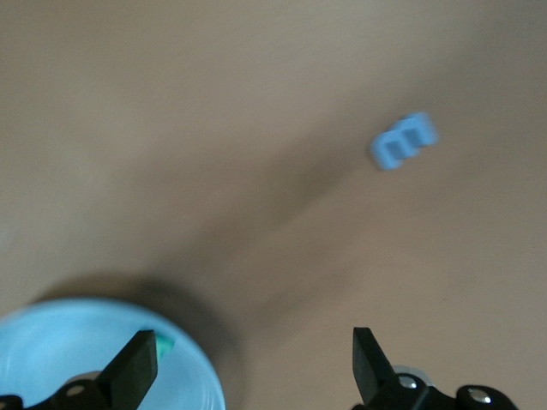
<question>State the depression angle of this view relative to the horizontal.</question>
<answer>73 degrees</answer>
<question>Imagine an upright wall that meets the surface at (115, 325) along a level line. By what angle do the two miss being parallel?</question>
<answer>83 degrees</answer>
